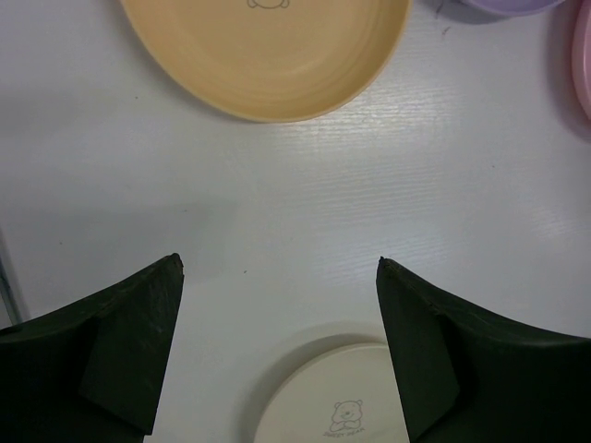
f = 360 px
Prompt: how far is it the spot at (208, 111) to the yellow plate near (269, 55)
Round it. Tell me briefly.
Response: Best guess: 6 cm.

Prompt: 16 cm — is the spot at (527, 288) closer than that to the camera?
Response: No.

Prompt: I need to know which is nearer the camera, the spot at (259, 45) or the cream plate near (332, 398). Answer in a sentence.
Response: The nearer one is the spot at (259, 45).

